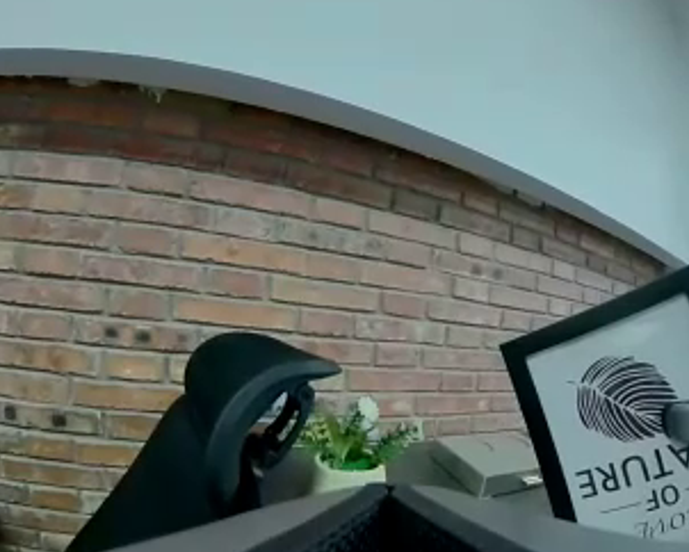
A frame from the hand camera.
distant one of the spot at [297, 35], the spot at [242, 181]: spot at [242, 181]
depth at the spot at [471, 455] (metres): 0.58
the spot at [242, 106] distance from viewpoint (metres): 0.67
